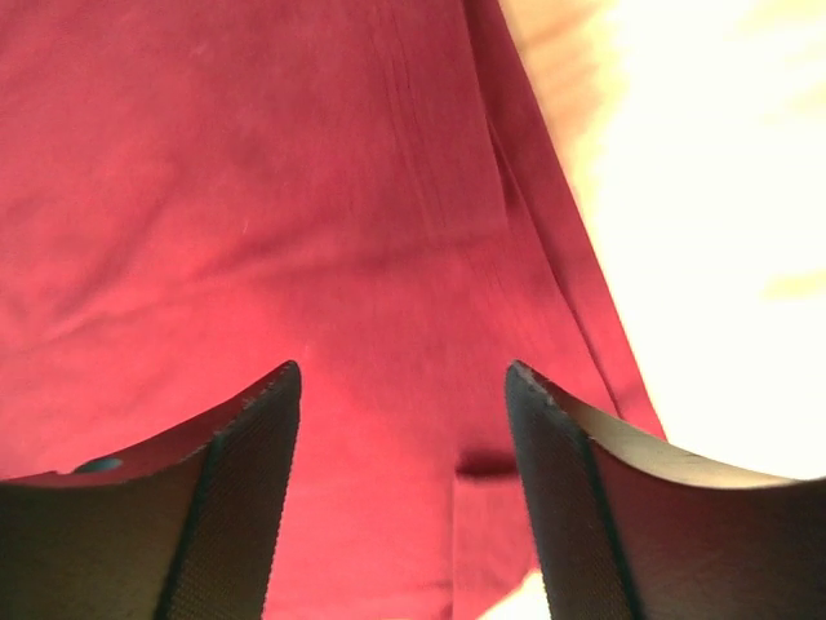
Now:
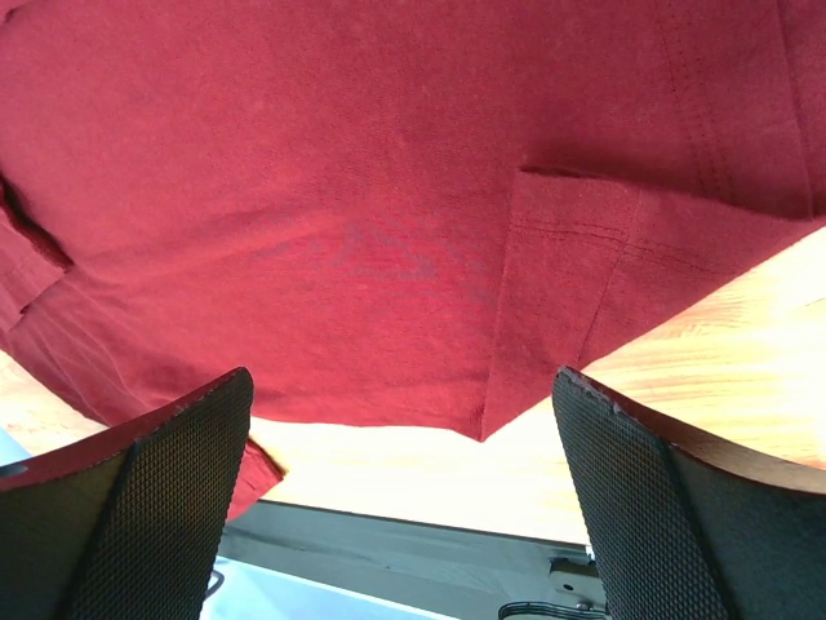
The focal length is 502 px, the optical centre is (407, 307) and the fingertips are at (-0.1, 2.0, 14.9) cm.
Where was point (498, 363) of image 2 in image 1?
[459, 588]
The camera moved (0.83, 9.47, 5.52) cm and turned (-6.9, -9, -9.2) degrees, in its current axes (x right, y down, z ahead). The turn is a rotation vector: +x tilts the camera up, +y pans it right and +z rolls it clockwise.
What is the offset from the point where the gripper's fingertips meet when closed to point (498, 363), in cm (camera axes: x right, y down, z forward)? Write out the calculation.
Same point in image 1: (459, 588)
Lens distortion: small
Corrected for the turn = (459, 588) rotated by (6.9, 9, 9.2) degrees = (495, 529)
Disparity in y = 529 - 363 = 166 px
Pixels from centre = 529 - 307 = 222 px
Depth = (focal length · move down - pixels from centre · move ahead) / disparity = (502 · 9.47 - 222 · 5.52) / 166 = (4753.94 - 1225.44) / 166 = 3528.5 / 166 = 21.3 cm
Right of the camera = (x - centre x) · depth / focal length = (498 - 407) · 21.3 / 502 = 3.9 cm
Down from the camera = (y - centre y) · depth / focal length = (363 - 307) · 21.3 / 502 = 2.4 cm
From the fingertips = (right, down, depth) - fingertips = (3.9, 2.4, 21.3) - (-0.1, 2.0, 14.9) = (4.0, 0.4, 6.4) cm
Is that point where the fingertips would close? no
